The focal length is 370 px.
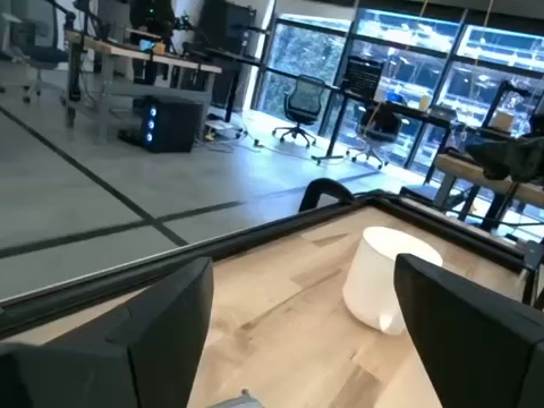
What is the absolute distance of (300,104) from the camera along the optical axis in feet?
16.654

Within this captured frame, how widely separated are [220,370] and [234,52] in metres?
4.264

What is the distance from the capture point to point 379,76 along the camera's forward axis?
4.461 metres

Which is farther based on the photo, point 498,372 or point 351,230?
point 351,230

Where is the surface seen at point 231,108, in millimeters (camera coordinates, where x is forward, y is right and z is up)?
(4711, -517, 1226)

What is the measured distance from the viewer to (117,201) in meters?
2.399

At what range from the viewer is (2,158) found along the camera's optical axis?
2.558m

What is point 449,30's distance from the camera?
171.81 inches

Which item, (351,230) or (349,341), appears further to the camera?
(351,230)

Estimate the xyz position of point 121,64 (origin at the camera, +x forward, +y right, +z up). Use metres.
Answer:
(3.374, -1.390, 1.294)

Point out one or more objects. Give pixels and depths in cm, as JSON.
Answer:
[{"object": "white mug", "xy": [384, 278], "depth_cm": 36.6}]

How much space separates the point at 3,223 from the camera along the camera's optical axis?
1.850 meters

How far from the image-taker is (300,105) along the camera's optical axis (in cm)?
507.6

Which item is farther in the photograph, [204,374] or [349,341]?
[349,341]

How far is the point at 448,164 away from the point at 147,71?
2758 mm

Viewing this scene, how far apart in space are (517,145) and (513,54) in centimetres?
460.1

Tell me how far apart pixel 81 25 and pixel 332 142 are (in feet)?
10.327

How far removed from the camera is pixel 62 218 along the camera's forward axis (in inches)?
80.33
